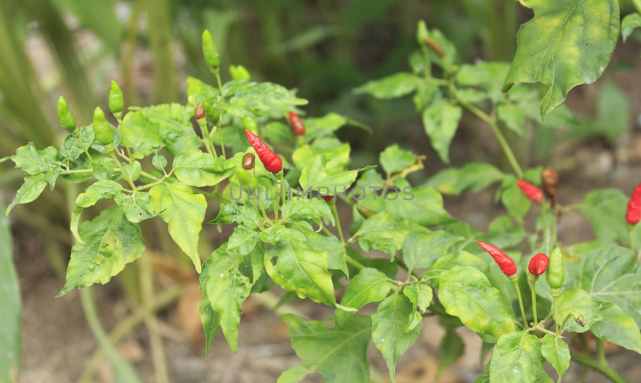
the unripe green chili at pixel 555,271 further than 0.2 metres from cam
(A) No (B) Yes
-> (B)
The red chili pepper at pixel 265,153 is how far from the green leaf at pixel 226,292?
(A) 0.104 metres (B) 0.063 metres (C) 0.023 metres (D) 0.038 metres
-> (B)
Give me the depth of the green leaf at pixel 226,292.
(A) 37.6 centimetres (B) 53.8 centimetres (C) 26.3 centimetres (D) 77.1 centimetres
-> (A)
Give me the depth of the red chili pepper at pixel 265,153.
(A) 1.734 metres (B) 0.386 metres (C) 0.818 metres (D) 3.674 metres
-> (B)
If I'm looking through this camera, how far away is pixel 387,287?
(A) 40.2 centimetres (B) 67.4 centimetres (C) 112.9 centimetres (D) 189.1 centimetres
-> (A)
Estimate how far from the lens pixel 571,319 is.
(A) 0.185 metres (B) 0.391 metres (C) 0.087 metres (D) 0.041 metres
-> (B)
